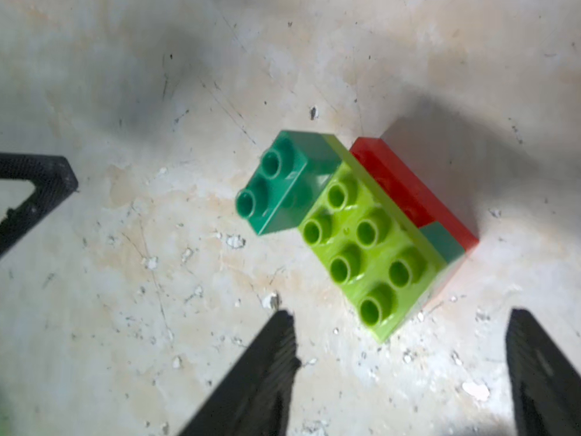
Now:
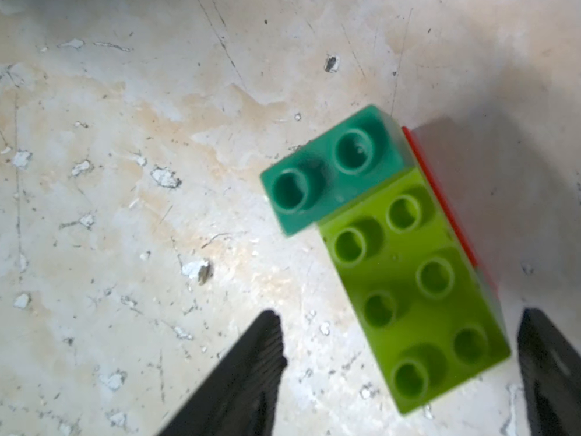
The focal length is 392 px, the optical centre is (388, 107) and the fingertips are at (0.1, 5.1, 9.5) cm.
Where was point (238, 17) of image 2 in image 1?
[248, 108]
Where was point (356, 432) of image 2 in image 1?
[410, 393]
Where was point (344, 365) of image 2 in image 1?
[385, 340]
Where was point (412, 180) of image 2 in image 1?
[342, 171]
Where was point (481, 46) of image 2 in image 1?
[408, 51]
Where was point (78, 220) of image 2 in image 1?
[193, 292]
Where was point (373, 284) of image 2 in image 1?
[333, 254]
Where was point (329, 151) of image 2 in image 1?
[261, 169]
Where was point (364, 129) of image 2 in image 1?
[277, 147]
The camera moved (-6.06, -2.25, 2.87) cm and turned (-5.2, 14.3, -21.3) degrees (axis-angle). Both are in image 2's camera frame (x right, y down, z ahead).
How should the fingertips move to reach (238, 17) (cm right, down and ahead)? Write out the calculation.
Same point in image 1: (248, 108)
Lens distortion: small
With the camera's turn undone = (248, 108) rotated by (5.2, -14.3, 21.3) degrees = (142, -7)
Disparity in x = 142 - 238 = -96 px
Pixels from centre = 142 - 388 = -246 px
Depth = (focal length × move right - pixels from centre × move ahead) / disparity = (392 × (-6.06) - (-246) × 2.87) / (-96) = (-2375.52 - (-706.02)) / (-96) = -1669.5 / (-96) = 17.4 cm
Right of the camera ≈ -6.7 cm
Down from the camera ≈ -3.7 cm
From the fingertips = (right, down, depth) - fingertips = (-6.7, -3.7, 17.4) - (0.1, 5.1, 9.5) = (-6.8, -8.8, 7.9) cm
Would the fingertips close on that exact spot? no
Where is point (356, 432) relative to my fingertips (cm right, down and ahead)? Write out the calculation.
Same point in image 1: (410, 393)
Lens distortion: small
With the camera's turn undone = (410, 393) rotated by (5.2, -14.3, 21.3) degrees = (216, 326)
Disparity in x = 216 - 356 = -140 px
Pixels from centre = 216 - 388 = -172 px
Depth = (focal length × move right - pixels from centre × move ahead) / disparity = (392 × (-6.06) - (-172) × 2.87) / (-140) = (-2375.52 - (-493.64)) / (-140) = -1881.88 / (-140) = 13.4 cm
Right of the camera ≈ -1.1 cm
Down from the camera ≈ 10.4 cm
From the fingertips = (right, down, depth) - fingertips = (-1.1, 10.4, 13.4) - (0.1, 5.1, 9.5) = (-1.2, 5.3, 3.9) cm
Would the fingertips close on that exact spot? no
